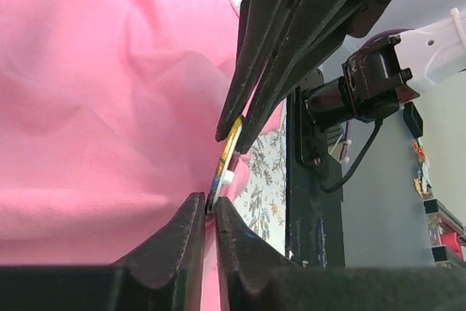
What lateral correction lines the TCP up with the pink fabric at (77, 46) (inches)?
left 4.3
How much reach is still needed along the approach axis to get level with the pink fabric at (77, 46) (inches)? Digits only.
6.8
